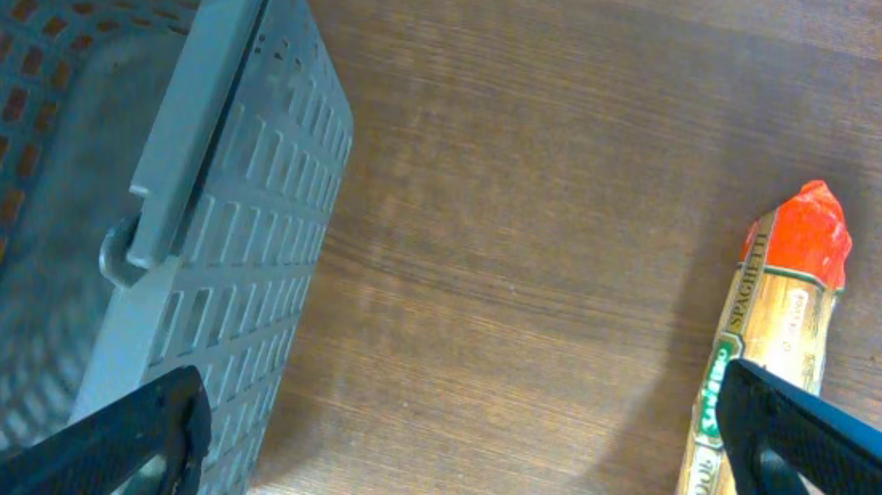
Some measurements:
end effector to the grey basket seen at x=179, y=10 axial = 13.4 inches.
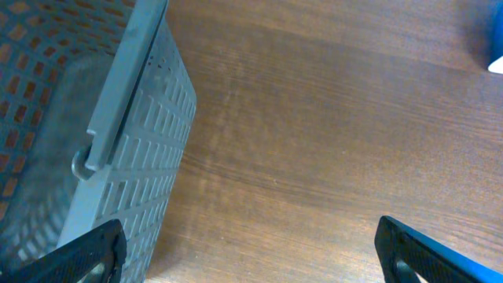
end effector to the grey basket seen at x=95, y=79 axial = 13.9 inches.
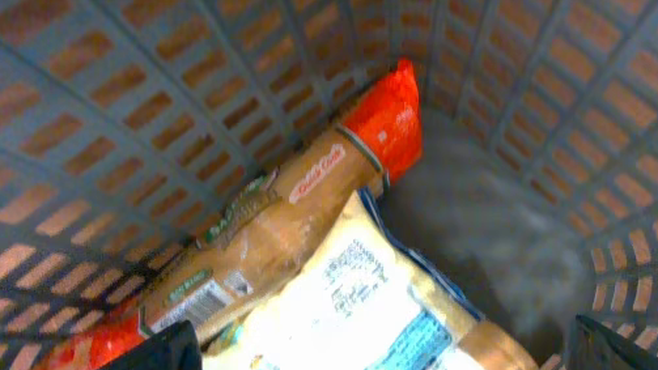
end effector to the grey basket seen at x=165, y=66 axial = 5.5 inches.
